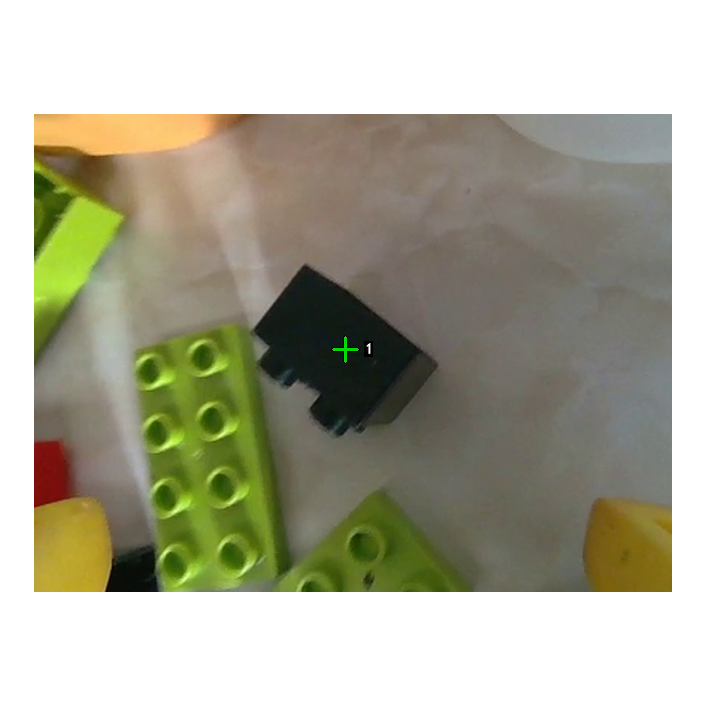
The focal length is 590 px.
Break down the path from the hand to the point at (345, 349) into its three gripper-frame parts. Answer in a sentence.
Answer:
Reaching the point at (345, 349) means the fingers travel 0.0in left, 0.5in up and 1.4in forward.
